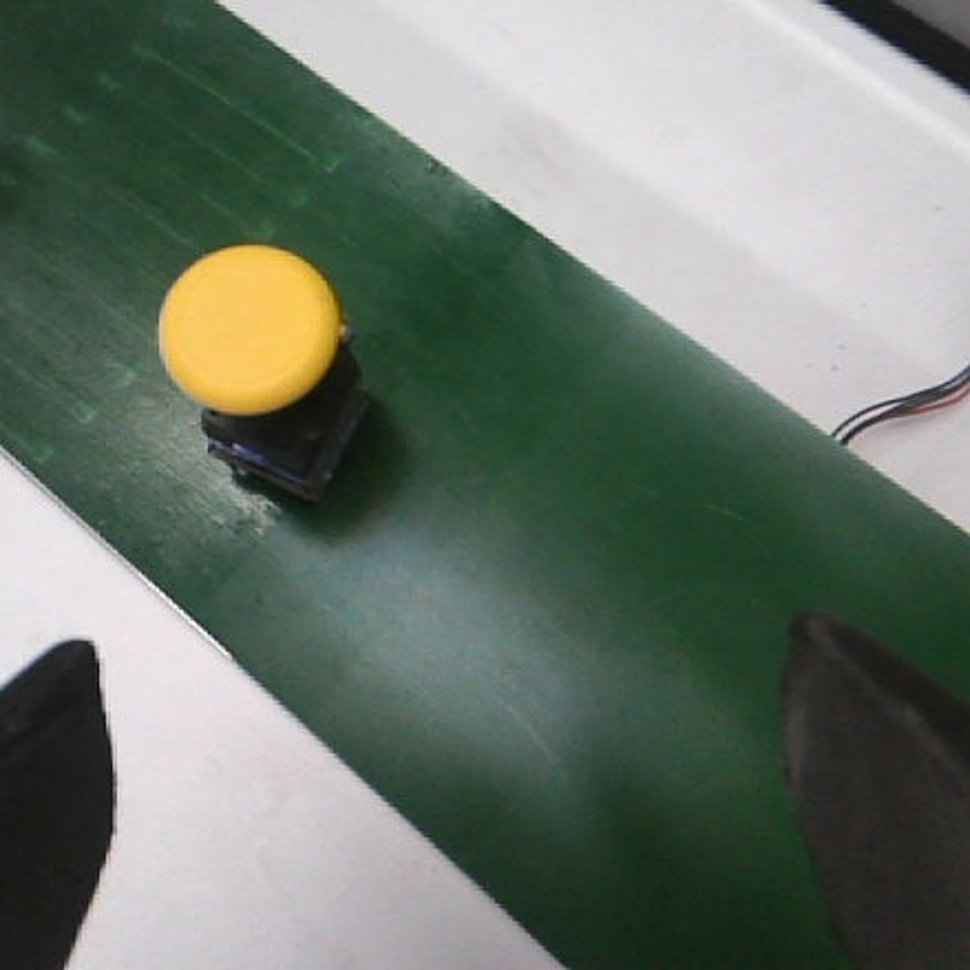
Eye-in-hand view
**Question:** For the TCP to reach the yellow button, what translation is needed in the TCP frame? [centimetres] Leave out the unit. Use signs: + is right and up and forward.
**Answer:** (-4.2, +1.0, +12.1)

